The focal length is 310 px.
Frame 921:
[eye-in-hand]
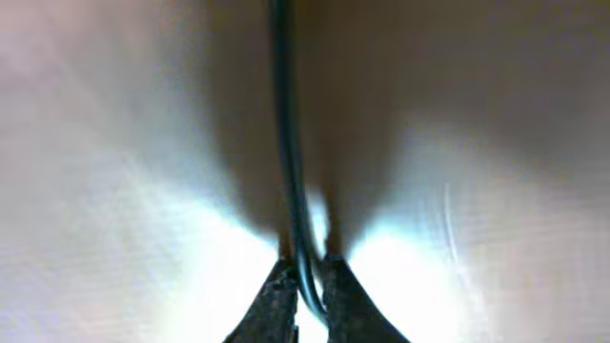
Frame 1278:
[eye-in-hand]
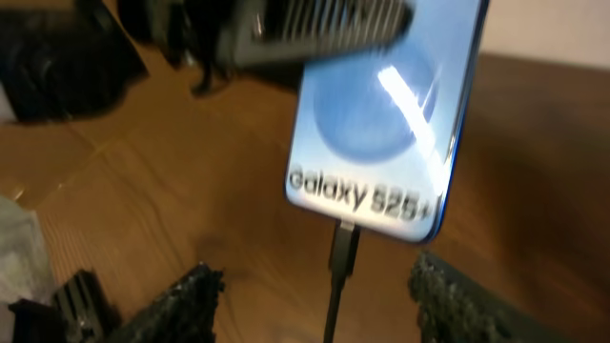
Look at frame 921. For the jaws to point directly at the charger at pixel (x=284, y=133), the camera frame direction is up.
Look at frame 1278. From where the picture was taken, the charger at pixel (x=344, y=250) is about 5.7 inches away.
